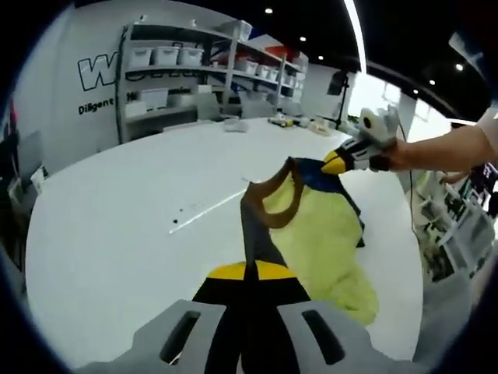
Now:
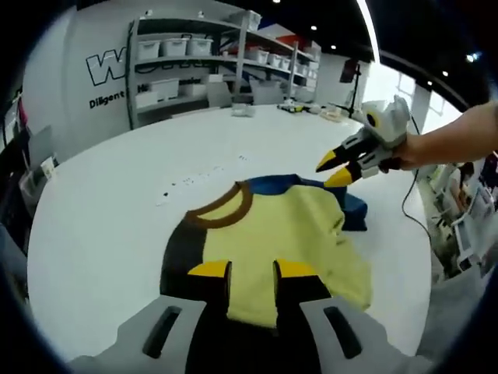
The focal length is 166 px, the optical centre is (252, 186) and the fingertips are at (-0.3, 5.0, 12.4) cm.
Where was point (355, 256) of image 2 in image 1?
[358, 272]
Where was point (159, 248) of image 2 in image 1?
[177, 275]
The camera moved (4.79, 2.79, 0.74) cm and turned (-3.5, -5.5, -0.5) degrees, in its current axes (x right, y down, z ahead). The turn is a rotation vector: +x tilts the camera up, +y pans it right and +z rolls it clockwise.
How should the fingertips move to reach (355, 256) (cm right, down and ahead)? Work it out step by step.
In image 1: (358, 272)
Lens distortion: too large to triangulate
Estimated depth ≈ 19.2 cm
Right of the camera ≈ 15.2 cm
Down from the camera ≈ 10.3 cm
From the fingertips = (right, down, depth) - fingertips = (15.2, 10.3, 19.2) - (-0.3, 5.0, 12.4) = (15.5, 5.3, 6.8) cm
Would the fingertips close on that exact spot? no
